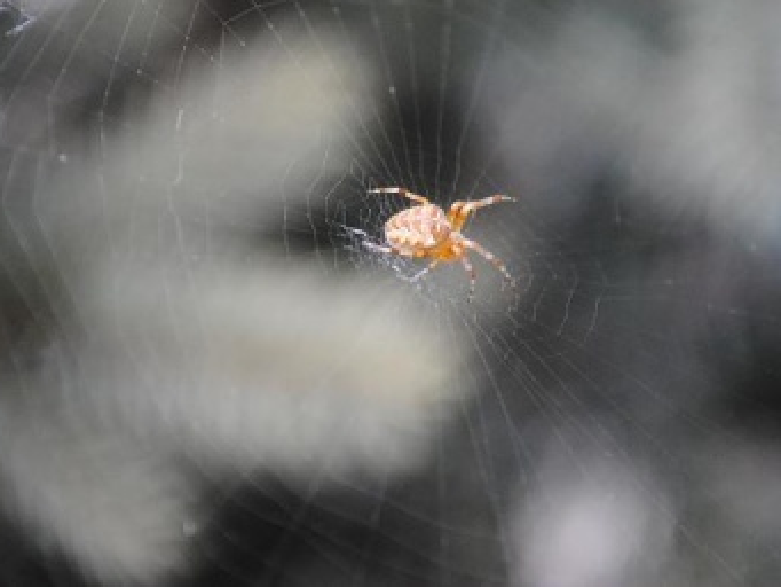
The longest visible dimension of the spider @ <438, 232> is 2.6 cm.
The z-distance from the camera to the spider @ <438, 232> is 28.0 cm.
